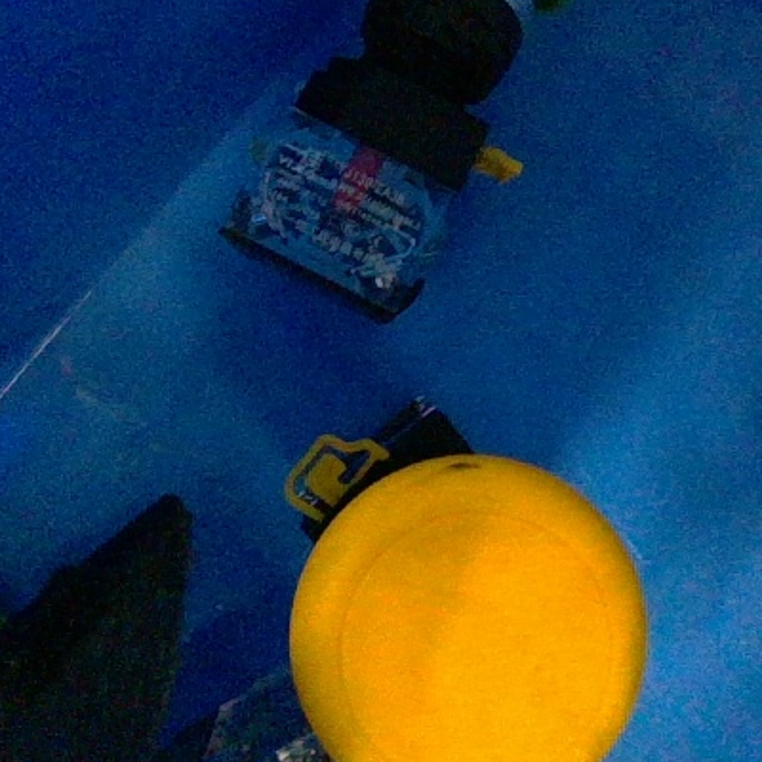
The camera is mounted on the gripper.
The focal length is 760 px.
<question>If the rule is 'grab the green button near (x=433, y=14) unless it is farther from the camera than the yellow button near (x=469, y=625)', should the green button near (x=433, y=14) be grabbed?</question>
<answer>no</answer>
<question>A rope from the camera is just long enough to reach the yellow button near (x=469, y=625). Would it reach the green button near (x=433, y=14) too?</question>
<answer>no</answer>
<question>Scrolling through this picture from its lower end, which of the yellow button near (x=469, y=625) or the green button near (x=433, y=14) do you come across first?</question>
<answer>the yellow button</answer>
